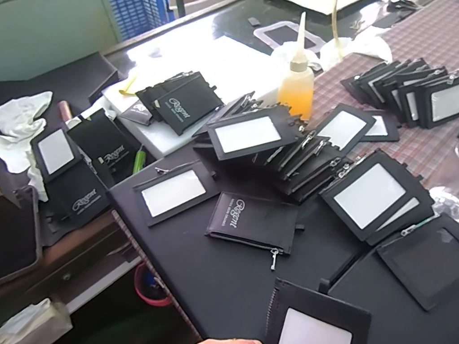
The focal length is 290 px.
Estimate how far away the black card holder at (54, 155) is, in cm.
50.7
